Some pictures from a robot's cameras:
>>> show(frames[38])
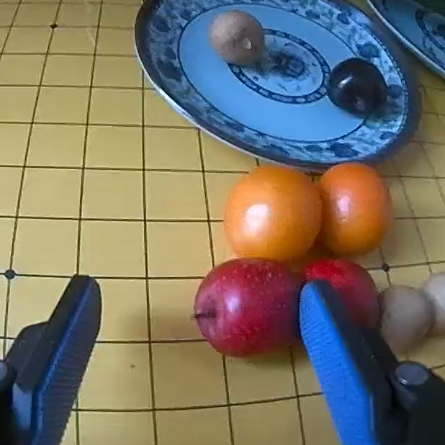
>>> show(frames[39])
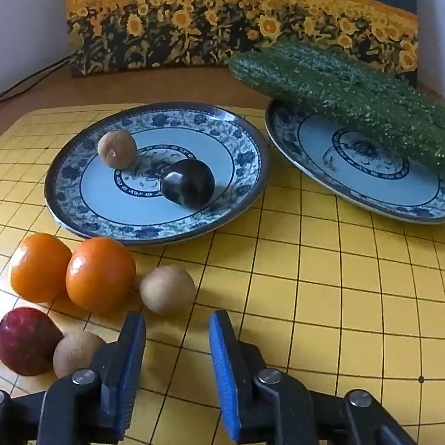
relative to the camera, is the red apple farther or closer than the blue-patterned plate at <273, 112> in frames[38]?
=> Closer
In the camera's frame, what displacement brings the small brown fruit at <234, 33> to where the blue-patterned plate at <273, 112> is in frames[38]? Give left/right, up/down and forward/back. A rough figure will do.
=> Right by 18 millimetres, down by 35 millimetres, forward by 5 millimetres
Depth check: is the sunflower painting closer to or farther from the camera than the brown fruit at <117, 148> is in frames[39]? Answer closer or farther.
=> Farther
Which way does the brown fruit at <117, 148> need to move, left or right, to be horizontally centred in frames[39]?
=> Right
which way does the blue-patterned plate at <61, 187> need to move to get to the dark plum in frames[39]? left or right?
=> Right
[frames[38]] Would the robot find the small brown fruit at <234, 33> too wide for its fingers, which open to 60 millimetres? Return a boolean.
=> False
